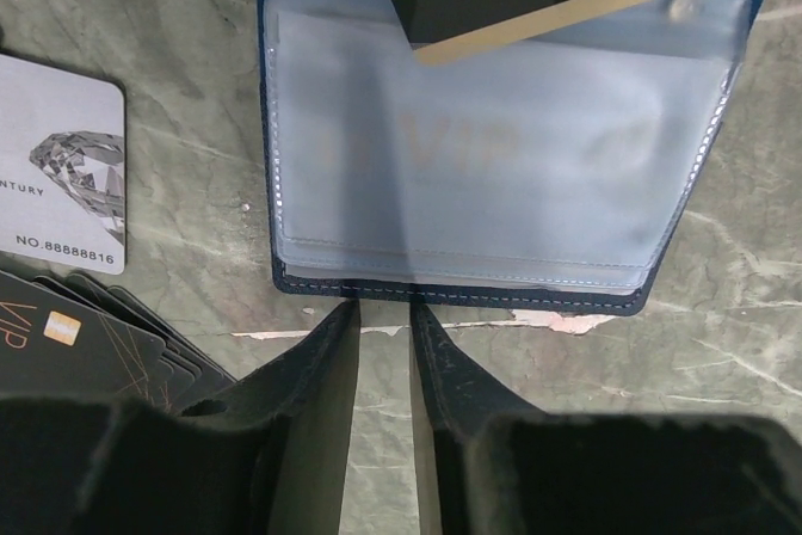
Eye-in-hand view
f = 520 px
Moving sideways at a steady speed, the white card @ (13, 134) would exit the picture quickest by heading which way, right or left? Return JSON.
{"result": "left"}
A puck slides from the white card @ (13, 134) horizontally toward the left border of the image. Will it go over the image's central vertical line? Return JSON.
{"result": "no"}
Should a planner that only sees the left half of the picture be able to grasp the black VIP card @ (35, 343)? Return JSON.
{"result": "yes"}
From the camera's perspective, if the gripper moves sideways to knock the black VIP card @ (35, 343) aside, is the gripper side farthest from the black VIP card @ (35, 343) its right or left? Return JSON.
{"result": "right"}
